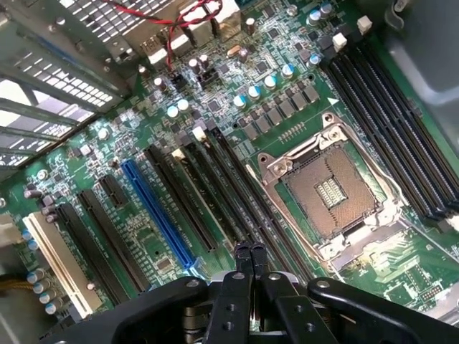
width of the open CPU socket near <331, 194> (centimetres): 7.6
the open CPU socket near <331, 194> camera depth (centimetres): 20.7
